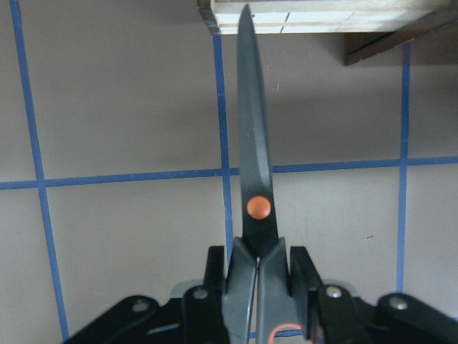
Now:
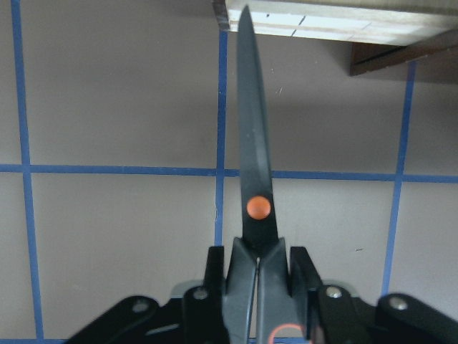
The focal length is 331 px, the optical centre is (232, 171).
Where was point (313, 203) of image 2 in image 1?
[320, 194]
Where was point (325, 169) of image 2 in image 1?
[328, 160]
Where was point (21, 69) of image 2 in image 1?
[28, 90]
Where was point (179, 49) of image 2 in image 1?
[175, 56]
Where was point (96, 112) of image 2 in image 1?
[102, 124]
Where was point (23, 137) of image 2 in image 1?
[36, 154]
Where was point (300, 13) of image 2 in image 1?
[284, 11]
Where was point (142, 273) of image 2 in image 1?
[158, 275]
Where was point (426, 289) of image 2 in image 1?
[442, 271]
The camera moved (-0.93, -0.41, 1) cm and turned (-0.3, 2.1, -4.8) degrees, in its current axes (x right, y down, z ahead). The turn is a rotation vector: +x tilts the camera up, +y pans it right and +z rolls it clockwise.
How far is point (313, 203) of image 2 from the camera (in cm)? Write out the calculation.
Match in image 1: (320, 194)
Lens distortion: small
With the camera's turn undone = (320, 194) rotated by (0.3, -2.1, 4.8) degrees = (305, 199)
Shift in x = 305 - 313 = -8 px, too small to triangulate
Depth: about 43.8 cm
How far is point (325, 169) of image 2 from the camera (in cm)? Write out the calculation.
Match in image 1: (328, 160)
Lens distortion: small
With the camera's turn undone = (328, 160) rotated by (0.3, -2.1, 4.8) degrees = (316, 166)
Shift in x = 316 - 325 = -9 px, too small to triangulate
Depth: about 43.3 cm
